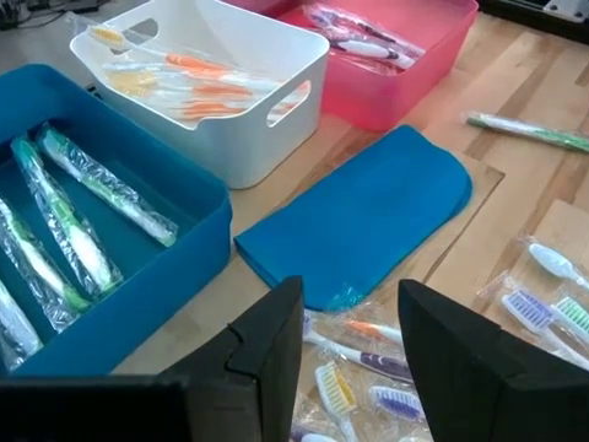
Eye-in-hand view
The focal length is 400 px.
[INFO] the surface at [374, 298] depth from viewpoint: 27.1 cm
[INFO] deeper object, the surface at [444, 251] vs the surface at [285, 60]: The surface at [285, 60]
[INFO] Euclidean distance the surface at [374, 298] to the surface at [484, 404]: 21.3 cm
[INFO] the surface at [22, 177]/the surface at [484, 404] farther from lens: The surface at [22, 177]
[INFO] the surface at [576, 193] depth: 32.4 cm
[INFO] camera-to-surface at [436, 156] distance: 35.2 cm
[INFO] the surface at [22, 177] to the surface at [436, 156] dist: 36.3 cm
